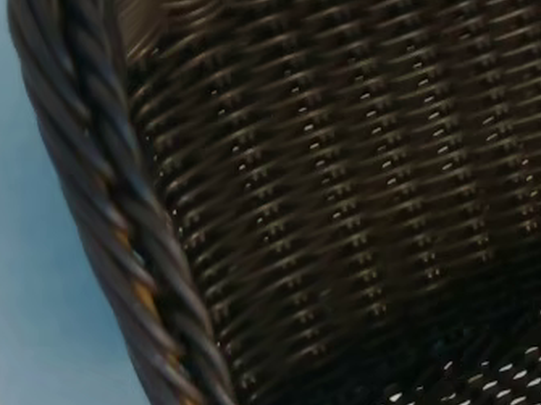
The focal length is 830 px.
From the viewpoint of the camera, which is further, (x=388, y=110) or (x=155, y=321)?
(x=388, y=110)

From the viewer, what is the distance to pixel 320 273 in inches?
7.39

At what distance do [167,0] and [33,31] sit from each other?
0.05m

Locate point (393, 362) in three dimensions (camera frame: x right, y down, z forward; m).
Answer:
(0.029, 0.038, 0.196)

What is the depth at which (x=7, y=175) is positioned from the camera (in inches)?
6.79

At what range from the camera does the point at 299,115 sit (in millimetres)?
181

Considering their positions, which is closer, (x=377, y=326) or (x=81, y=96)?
(x=81, y=96)

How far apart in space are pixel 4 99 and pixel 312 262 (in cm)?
7.2

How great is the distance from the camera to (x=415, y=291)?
19.5 cm

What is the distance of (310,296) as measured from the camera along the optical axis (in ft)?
0.62

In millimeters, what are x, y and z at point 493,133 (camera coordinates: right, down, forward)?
(53, -17, 196)

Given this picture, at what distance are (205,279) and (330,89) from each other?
4.9cm

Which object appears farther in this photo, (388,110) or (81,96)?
(388,110)

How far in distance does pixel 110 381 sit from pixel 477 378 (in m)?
0.08

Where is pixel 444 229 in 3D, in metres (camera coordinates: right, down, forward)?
(0.041, 0.006, 0.195)

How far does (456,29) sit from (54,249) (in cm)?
10.0

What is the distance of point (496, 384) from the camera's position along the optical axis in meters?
0.19

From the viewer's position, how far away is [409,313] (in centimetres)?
19.5

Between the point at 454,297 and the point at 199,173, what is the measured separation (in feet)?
0.23

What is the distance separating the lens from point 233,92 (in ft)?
0.58

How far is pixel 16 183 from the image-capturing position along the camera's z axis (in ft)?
0.57
